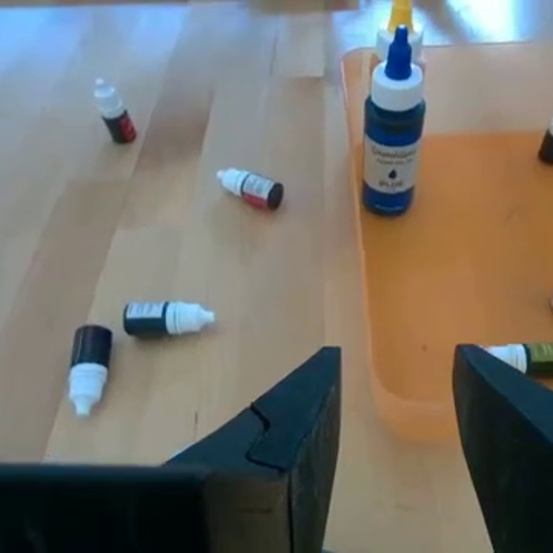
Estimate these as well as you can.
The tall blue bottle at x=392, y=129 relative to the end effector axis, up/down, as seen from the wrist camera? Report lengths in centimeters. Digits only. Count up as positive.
4.1
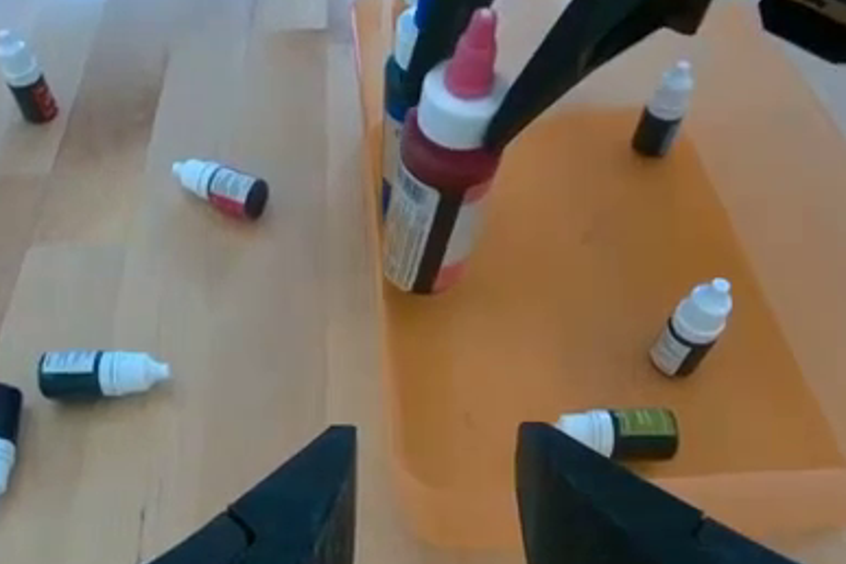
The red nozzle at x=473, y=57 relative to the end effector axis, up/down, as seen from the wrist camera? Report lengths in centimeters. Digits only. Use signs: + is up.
6.1
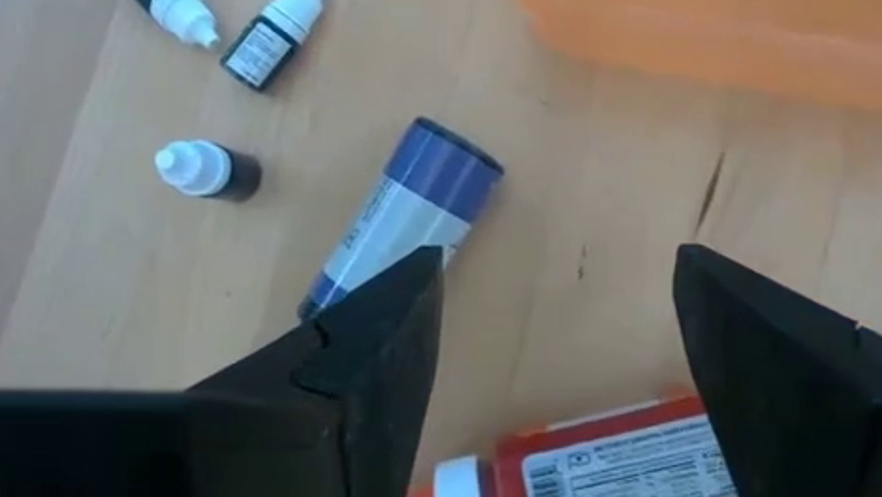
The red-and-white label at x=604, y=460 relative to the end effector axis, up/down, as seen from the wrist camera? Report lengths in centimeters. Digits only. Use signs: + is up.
-8.4
